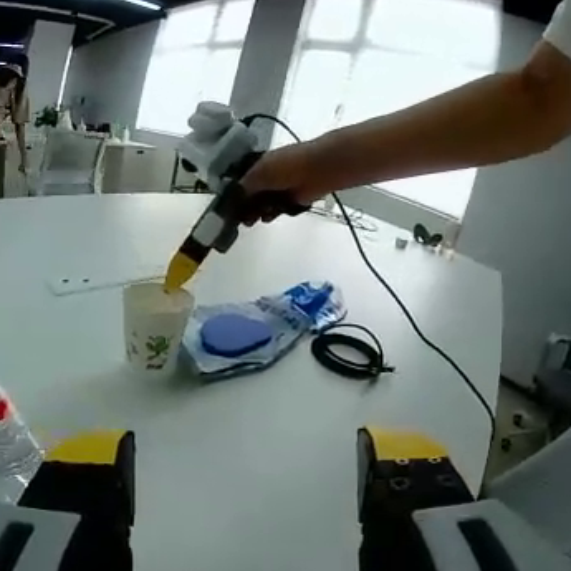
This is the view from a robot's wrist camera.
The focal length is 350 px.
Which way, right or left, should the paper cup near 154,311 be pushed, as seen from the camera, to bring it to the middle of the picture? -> Right
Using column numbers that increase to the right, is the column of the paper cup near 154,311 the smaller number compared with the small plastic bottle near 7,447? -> No
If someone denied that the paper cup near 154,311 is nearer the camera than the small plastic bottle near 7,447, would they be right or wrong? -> Right
